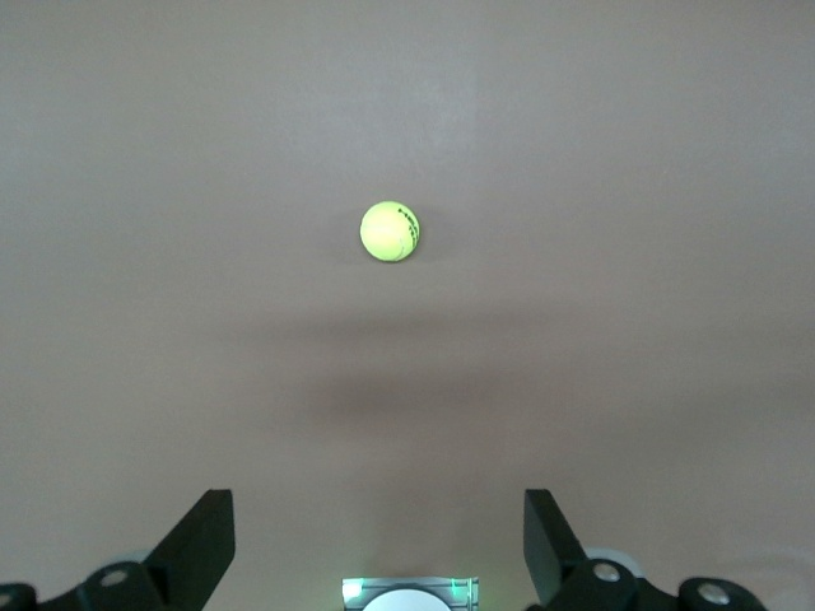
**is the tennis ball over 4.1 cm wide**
Yes

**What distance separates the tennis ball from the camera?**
53.3 cm

